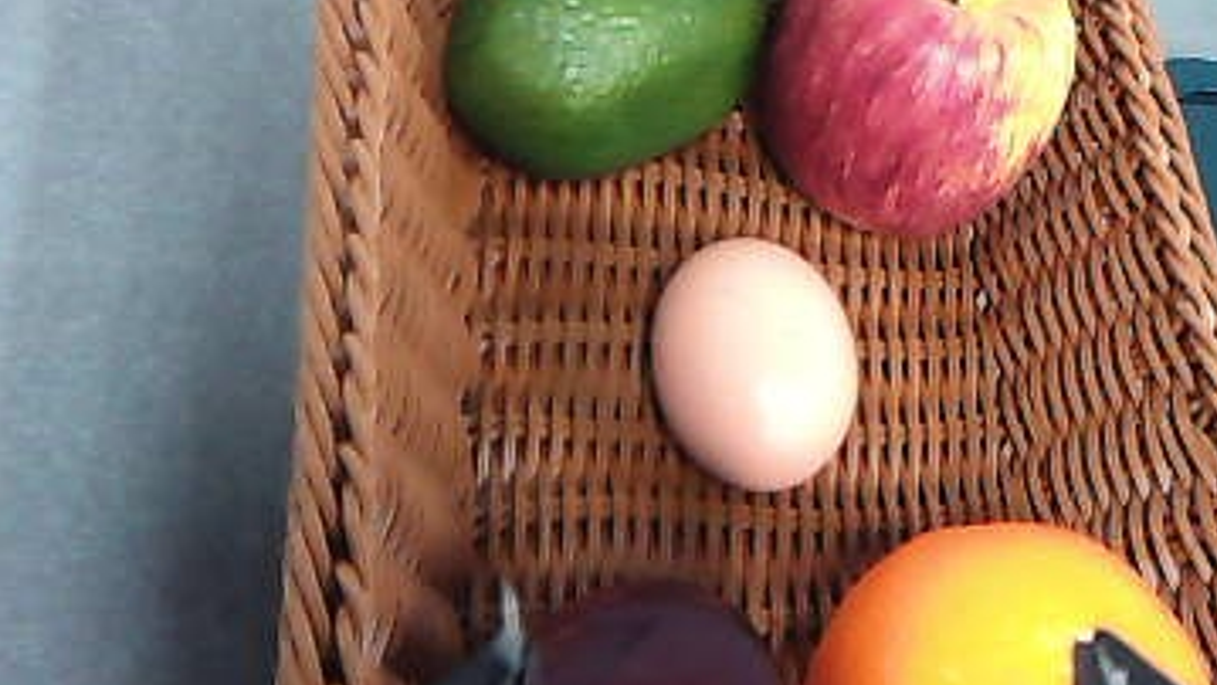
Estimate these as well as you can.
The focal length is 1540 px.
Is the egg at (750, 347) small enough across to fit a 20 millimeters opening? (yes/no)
no
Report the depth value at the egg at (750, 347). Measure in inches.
I'd estimate 12.7 inches.
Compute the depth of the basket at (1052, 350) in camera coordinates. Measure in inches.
About 14.7 inches from the camera.
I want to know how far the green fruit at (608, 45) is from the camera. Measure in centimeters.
33.3 centimeters or so.
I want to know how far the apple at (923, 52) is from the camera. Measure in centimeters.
The camera is 33.7 centimeters from the apple at (923, 52).
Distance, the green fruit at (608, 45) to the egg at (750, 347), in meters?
Best guess: 0.073 meters.
